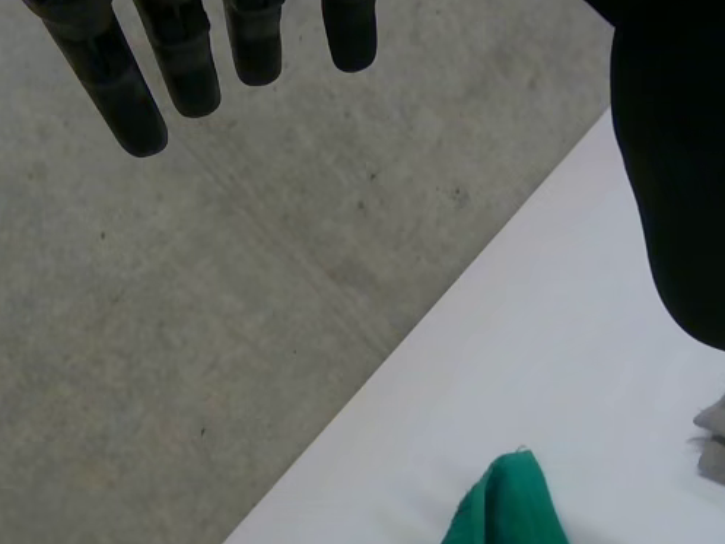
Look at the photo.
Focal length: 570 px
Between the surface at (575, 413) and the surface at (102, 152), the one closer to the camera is the surface at (575, 413).
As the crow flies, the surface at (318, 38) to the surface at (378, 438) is 46 cm.
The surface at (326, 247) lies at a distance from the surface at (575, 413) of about 38 cm.
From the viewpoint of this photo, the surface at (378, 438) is 53 cm away.
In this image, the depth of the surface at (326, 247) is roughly 67 cm.
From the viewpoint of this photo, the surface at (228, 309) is 63 cm away.
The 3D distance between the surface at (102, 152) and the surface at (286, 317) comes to 26 cm.
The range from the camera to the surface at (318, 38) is 68 cm.
